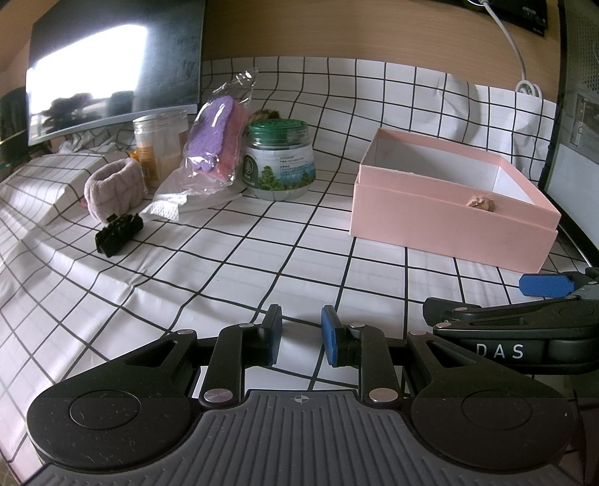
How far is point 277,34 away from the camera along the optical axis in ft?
1.250

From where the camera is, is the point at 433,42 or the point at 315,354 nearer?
the point at 315,354

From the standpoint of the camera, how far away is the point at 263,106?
0.422 m

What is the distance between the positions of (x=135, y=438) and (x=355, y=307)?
0.558 ft

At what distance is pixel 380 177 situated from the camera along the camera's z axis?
9.02 inches

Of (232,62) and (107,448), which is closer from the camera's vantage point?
(107,448)

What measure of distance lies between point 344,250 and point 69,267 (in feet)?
0.878

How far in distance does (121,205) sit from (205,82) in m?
0.345

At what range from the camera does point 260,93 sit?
1.434 feet

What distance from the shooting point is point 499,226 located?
0.210 m

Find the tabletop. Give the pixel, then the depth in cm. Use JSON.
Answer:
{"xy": [232, 269], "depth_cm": 22.3}

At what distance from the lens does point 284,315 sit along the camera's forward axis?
186mm

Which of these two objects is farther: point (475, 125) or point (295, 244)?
point (475, 125)

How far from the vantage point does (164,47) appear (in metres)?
0.314

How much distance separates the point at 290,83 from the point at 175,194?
0.318m

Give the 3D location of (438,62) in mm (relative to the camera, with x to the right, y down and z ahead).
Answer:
(225, -303, 335)

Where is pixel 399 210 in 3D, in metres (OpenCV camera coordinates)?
(0.089, -0.035, 0.237)

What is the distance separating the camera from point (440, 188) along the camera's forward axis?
216 millimetres
